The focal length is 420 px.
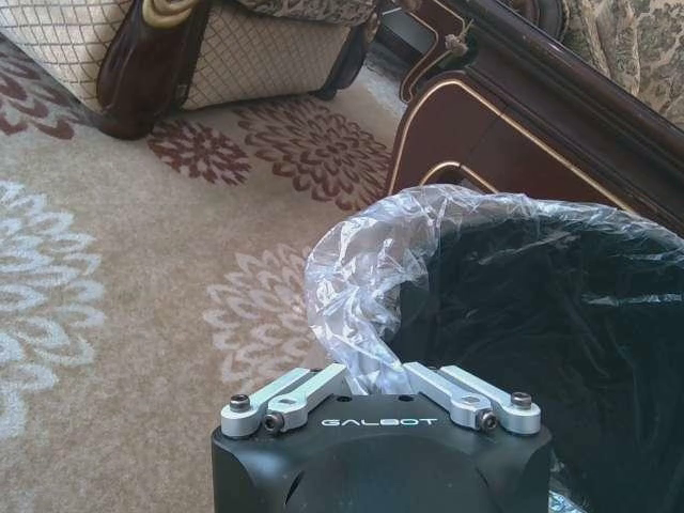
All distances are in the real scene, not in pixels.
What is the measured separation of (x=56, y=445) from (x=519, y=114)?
2.232 feet

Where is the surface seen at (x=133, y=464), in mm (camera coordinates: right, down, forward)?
(-222, 212, 440)

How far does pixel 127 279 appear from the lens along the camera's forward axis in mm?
590

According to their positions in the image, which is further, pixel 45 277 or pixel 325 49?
pixel 325 49

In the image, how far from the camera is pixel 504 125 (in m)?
0.598

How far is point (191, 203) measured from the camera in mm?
764

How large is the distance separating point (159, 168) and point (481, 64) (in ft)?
1.909

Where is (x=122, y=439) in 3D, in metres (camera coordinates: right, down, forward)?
(-0.238, 0.191, 0.451)

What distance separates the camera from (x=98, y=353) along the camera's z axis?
0.501 m

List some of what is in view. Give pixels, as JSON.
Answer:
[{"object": "liner", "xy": [358, 283]}]

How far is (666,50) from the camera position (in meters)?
1.821

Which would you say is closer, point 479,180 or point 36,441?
point 36,441

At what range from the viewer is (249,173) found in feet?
3.013

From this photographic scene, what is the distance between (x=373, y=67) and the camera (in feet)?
6.831

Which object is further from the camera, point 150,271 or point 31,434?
point 150,271

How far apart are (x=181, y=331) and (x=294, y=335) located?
0.174m

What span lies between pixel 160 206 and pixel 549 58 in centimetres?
62.4

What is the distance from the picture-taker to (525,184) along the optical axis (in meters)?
0.619
